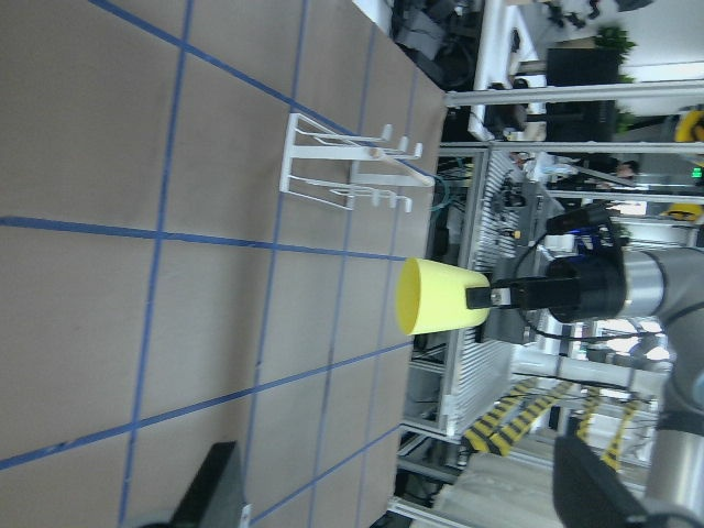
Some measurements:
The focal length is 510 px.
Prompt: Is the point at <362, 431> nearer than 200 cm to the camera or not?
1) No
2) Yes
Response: 2) Yes

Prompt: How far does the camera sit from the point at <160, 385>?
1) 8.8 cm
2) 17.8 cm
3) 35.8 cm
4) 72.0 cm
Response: 4) 72.0 cm

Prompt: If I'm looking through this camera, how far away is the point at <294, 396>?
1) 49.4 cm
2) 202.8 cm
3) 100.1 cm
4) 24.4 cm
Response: 3) 100.1 cm

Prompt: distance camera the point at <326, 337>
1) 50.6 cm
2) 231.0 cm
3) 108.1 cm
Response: 3) 108.1 cm

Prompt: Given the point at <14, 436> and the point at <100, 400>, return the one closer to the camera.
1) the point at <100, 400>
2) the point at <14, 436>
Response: 2) the point at <14, 436>

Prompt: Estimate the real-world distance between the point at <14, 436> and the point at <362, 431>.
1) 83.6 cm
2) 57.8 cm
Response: 1) 83.6 cm

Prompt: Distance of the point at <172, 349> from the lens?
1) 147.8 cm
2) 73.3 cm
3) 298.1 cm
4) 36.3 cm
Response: 2) 73.3 cm

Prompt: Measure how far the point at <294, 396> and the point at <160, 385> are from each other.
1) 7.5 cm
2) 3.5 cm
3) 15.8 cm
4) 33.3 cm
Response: 4) 33.3 cm

